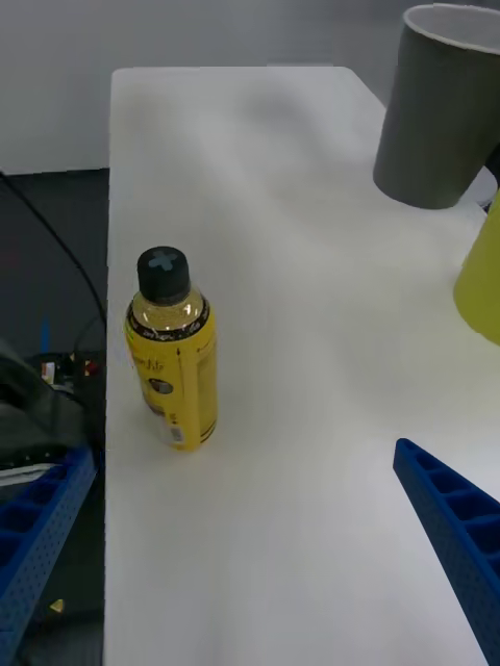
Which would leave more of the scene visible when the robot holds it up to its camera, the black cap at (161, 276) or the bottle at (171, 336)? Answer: the black cap
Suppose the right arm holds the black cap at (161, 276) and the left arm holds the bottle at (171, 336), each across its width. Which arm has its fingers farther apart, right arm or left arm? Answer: left arm
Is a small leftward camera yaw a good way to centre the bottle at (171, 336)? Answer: yes
